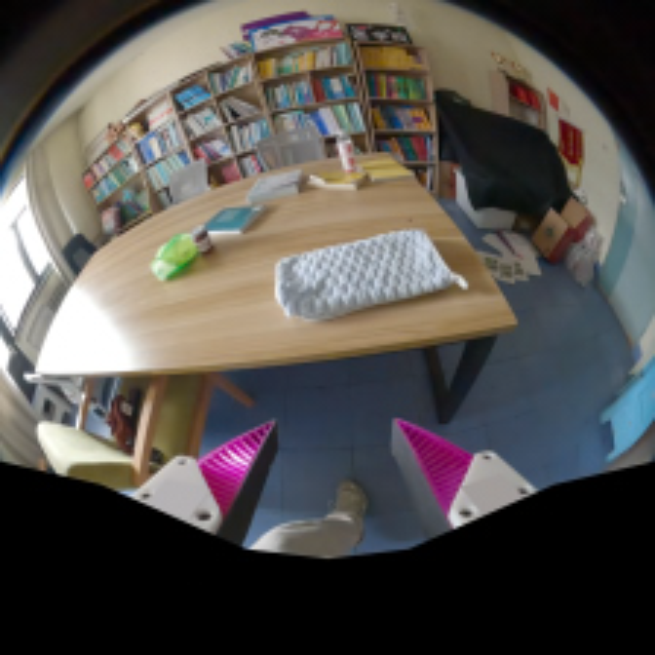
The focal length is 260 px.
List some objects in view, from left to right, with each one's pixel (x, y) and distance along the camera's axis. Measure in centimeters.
- green plastic bag: [179, 252], 70.3 cm
- gray chair: [191, 179], 187.5 cm
- teal book: [229, 220], 82.8 cm
- gray chair: [305, 144], 152.5 cm
- white quilted pouch: [331, 282], 49.0 cm
- yellow book: [337, 179], 87.9 cm
- white bottle: [346, 147], 83.4 cm
- wooden bookshelf: [361, 138], 181.9 cm
- yellow book: [378, 171], 91.3 cm
- cardboard box: [495, 217], 161.0 cm

